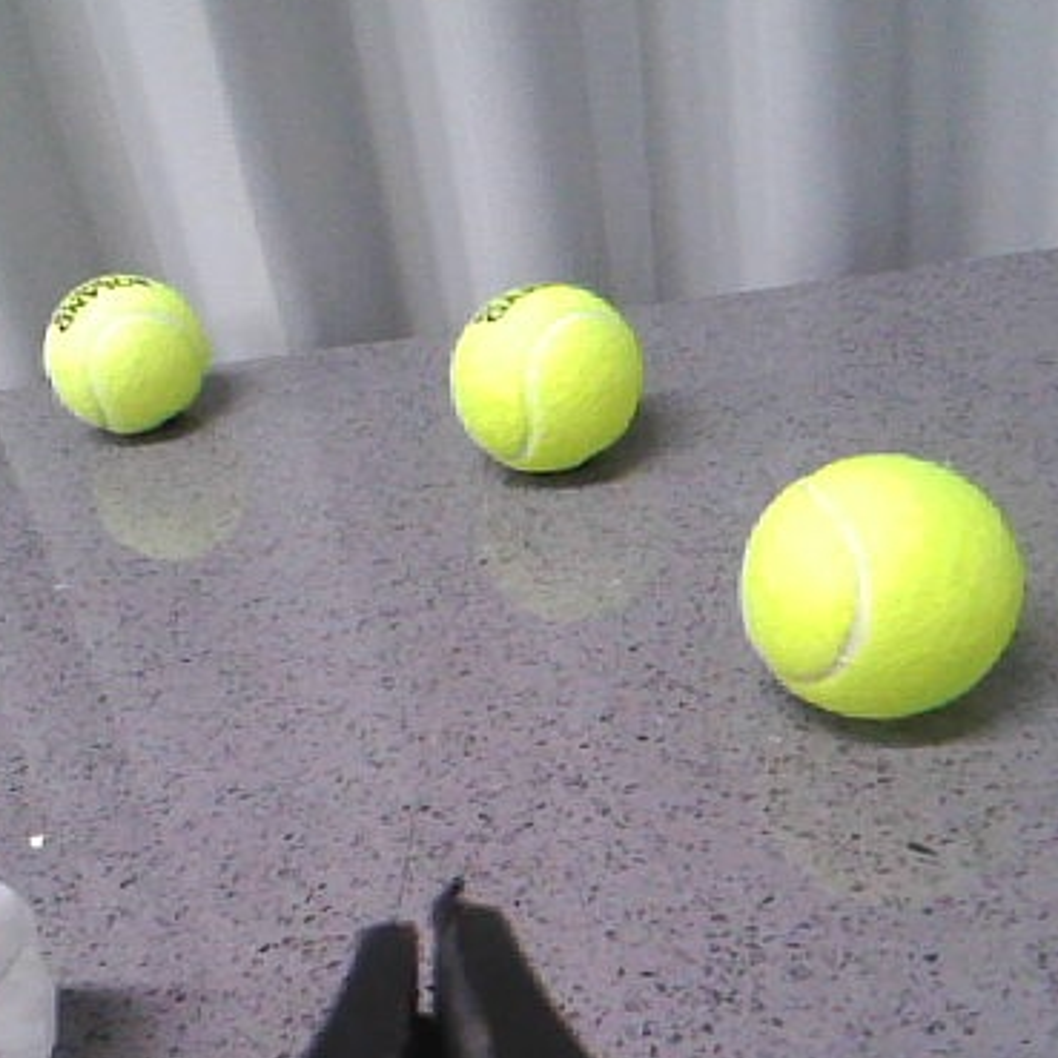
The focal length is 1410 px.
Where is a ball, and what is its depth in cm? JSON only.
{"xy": [881, 589], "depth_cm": 33.3}
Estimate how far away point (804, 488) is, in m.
0.357
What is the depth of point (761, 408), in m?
0.528
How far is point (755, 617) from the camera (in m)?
0.361
